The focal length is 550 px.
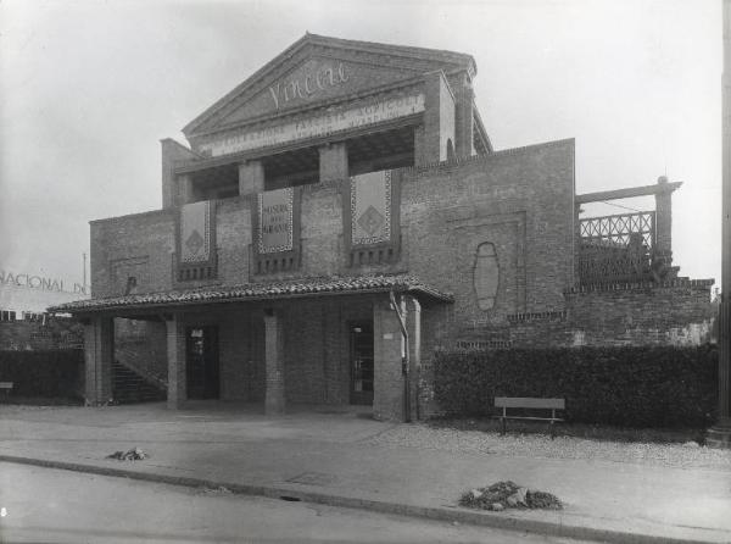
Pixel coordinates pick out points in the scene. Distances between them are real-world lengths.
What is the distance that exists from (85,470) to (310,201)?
11.4 m

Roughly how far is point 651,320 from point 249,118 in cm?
1676

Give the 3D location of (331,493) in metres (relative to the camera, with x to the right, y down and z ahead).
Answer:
(-0.39, 2.59, 6.42)

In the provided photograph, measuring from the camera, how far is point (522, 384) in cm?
1140

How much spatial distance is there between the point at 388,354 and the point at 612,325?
16.6 feet

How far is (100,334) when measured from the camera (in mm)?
17391

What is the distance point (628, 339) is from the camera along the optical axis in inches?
468

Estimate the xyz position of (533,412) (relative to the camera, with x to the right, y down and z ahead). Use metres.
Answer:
(3.48, 2.92, 11.38)

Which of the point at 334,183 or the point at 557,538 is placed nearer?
the point at 557,538

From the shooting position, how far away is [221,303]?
14.9 metres

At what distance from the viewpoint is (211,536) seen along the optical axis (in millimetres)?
5168

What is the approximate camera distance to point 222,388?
1892 centimetres

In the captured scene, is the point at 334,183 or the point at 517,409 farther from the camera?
the point at 334,183

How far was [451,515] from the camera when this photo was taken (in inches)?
225

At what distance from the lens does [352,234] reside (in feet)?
56.6

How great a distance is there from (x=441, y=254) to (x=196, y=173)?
12.0 meters

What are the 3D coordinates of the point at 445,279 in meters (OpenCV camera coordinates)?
(2.31, 0.23, 15.88)

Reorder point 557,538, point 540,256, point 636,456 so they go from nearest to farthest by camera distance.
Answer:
point 557,538
point 636,456
point 540,256

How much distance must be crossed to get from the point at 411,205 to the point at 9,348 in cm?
1639

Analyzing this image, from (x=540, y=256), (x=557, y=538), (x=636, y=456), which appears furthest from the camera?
(x=540, y=256)

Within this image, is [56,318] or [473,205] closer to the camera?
[473,205]

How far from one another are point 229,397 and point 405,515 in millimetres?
13939

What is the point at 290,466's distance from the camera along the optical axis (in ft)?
25.9
